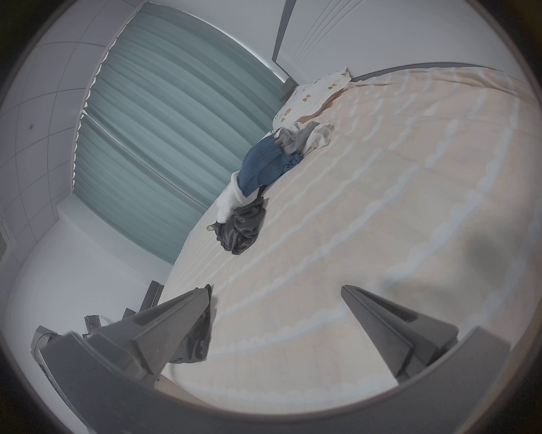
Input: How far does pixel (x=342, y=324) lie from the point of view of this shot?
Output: Approximately 11.4 cm.
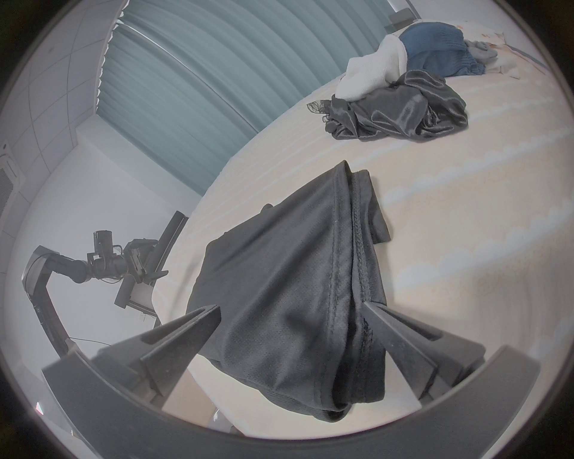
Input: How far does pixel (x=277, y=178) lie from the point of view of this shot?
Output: Approximately 32.9 cm.
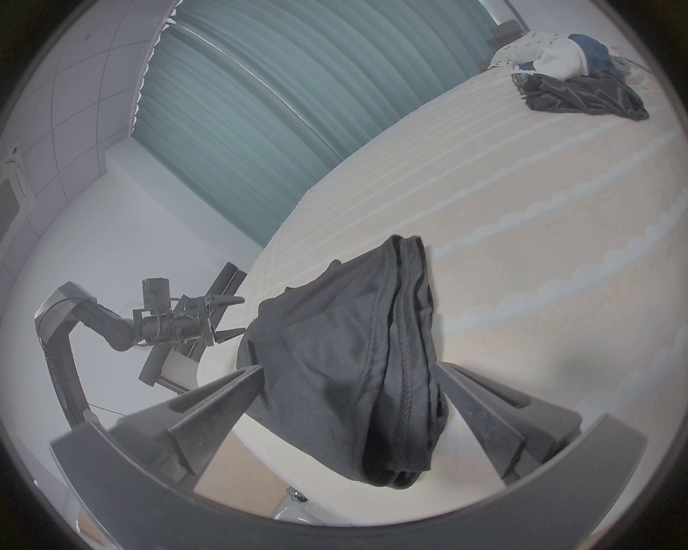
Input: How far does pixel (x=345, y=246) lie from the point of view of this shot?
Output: Approximately 31.8 cm.
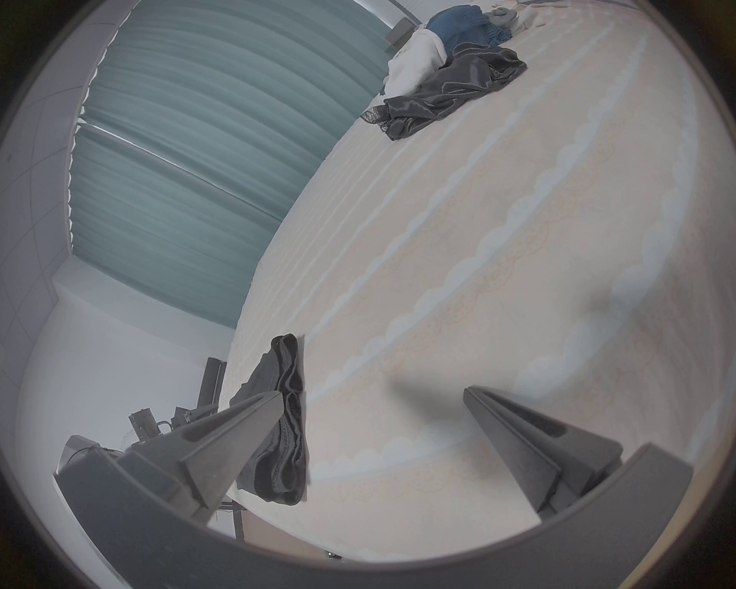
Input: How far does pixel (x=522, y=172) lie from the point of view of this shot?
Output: Approximately 10.2 cm.
